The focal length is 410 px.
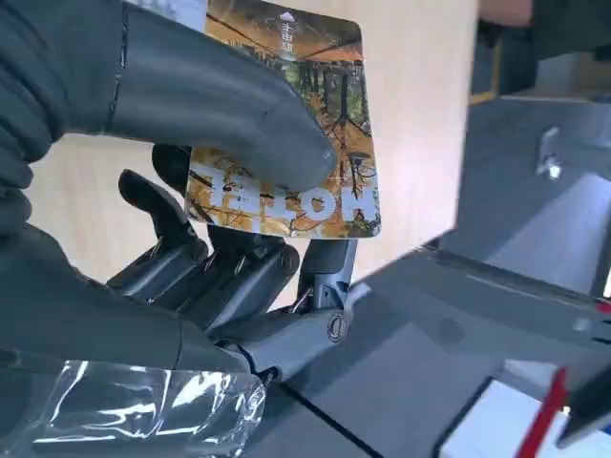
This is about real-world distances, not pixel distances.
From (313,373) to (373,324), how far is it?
1.401 ft

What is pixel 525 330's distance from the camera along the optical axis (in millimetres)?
1216

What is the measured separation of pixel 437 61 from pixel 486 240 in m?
2.612

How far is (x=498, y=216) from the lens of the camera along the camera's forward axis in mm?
2912

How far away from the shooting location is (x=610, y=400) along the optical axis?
38.62 inches

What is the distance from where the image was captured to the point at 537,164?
325.0 centimetres

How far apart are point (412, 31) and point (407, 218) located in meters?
0.220

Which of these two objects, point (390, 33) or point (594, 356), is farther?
point (594, 356)

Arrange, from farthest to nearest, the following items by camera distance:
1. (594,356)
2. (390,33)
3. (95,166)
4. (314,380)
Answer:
1. (314,380)
2. (594,356)
3. (390,33)
4. (95,166)

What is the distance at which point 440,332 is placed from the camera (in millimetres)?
1437

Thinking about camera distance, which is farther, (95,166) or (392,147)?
(392,147)

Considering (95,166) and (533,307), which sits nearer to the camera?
(95,166)

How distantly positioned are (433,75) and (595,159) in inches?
128.67

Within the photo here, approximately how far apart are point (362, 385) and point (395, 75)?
189.8cm

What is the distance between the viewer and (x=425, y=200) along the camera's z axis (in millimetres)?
557

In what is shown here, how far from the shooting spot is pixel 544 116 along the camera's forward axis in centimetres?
312.0

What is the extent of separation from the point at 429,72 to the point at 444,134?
0.096 meters

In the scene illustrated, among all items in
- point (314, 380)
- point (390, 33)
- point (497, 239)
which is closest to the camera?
point (390, 33)

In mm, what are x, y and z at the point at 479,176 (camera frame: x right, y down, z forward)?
(1078, -327, 2528)

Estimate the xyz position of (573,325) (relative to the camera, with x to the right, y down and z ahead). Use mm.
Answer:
(791, 287, 1191)

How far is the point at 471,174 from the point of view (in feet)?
7.986

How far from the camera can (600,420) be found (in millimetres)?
963

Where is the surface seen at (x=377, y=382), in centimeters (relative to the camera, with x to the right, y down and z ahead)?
(38.3, 81.3, 217.1)
